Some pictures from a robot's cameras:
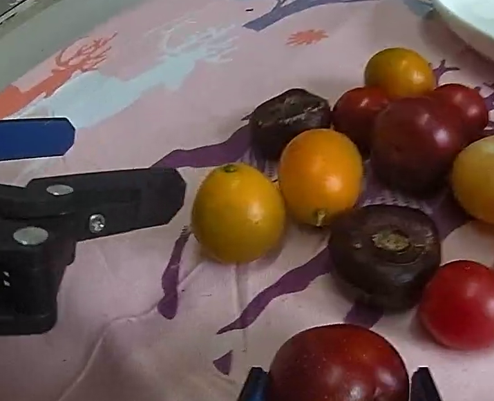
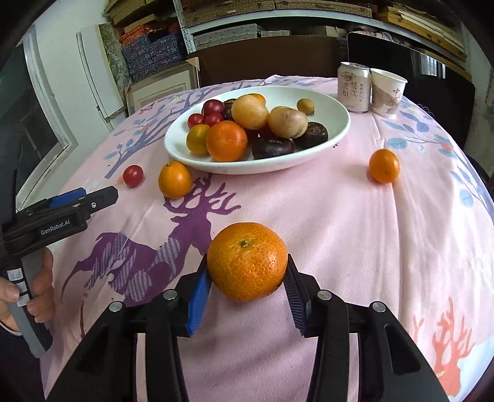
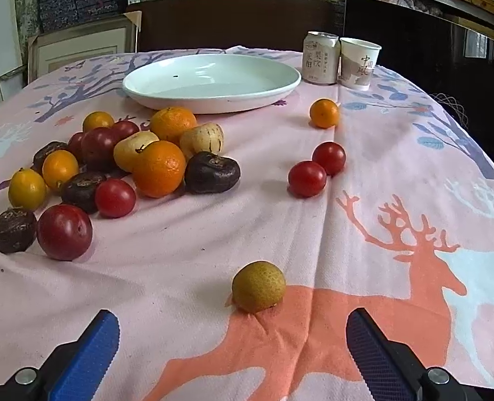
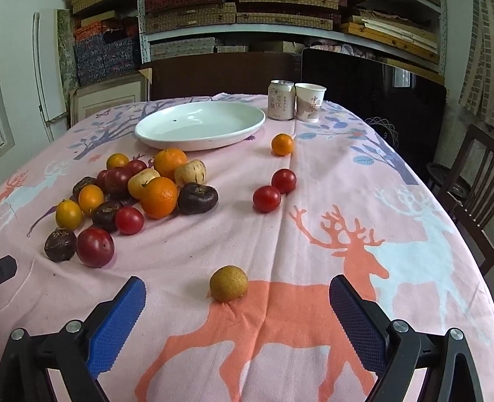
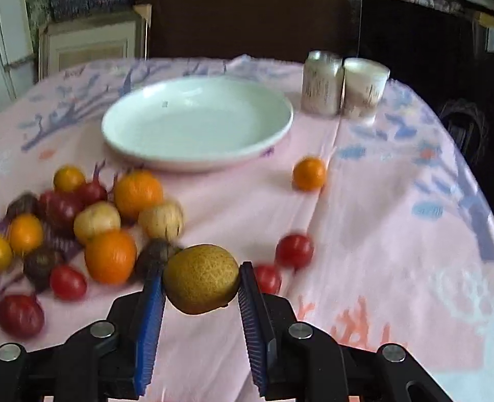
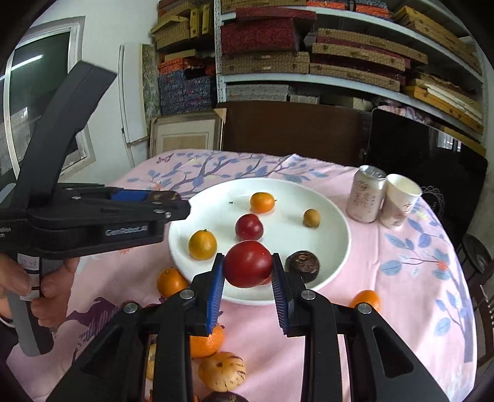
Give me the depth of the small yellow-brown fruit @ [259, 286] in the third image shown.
15.5 cm
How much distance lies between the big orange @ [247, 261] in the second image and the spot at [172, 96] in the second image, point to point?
59.2 cm
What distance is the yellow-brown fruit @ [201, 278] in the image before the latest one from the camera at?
10.8 cm
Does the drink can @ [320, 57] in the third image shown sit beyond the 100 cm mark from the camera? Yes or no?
No
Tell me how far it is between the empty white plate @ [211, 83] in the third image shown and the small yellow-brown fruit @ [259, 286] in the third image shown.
40.9 cm
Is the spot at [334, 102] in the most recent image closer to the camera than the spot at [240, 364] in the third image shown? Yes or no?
No
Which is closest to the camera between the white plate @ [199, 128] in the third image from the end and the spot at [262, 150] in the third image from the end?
The spot at [262, 150] in the third image from the end
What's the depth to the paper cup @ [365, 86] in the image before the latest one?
41.6 cm
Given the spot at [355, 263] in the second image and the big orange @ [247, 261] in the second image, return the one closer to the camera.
The big orange @ [247, 261] in the second image
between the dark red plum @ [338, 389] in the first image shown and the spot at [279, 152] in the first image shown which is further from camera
The spot at [279, 152] in the first image shown
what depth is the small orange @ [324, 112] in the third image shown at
34.5 cm
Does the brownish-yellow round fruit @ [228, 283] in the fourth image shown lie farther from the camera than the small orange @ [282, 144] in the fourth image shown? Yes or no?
No
